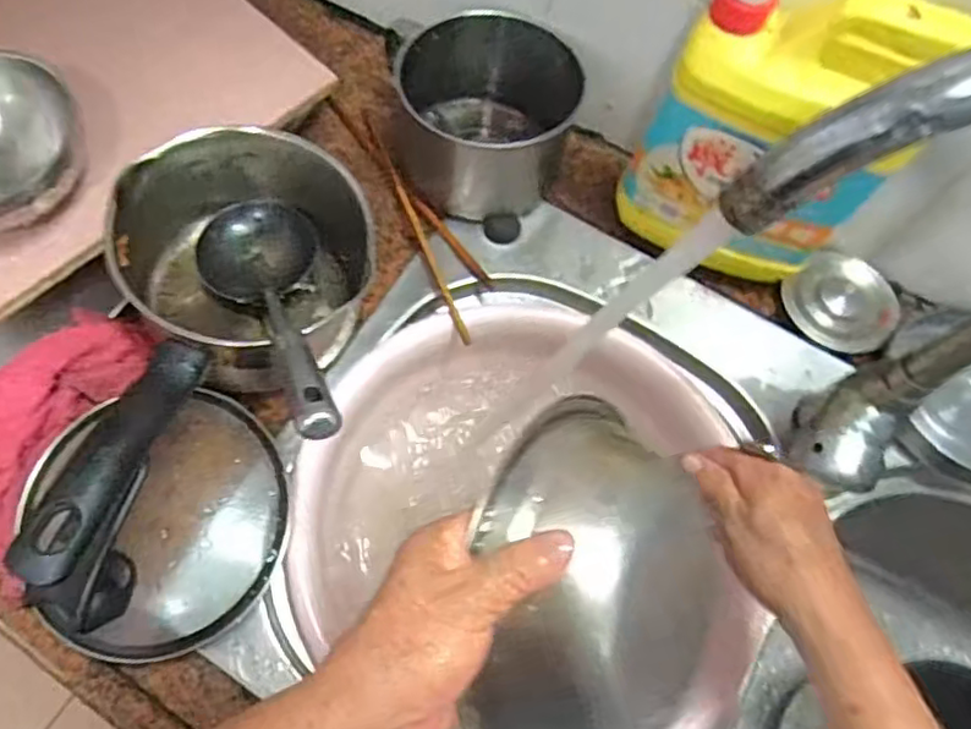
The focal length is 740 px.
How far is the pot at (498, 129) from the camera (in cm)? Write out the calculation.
Opposite edges: (486, 9), (486, 221)
Real size ~ 17.0 cm
Size in pixels = 221 - 9 = 212 px
Distance from the camera = focal length * real size / size in pixels = 740 * 17.0 / 212 = 59.3 cm
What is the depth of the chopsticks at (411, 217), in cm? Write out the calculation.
Opposite edges: (331, 97), (470, 342)
Real size ~ 23.2 cm
Size in pixels = sqrt((470 - 331)**2 + (342 - 97)**2) = 282 px
Distance from the camera = focal length * real size / size in pixels = 740 * 23.2 / 282 = 60.9 cm
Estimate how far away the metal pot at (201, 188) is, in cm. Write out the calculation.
Opposite edges: (105, 258), (374, 258)
Real size ~ 19.1 cm
Size in pixels = 374 - 105 = 269 px
Distance from the camera = focal length * real size / size in pixels = 740 * 19.1 / 269 = 52.5 cm
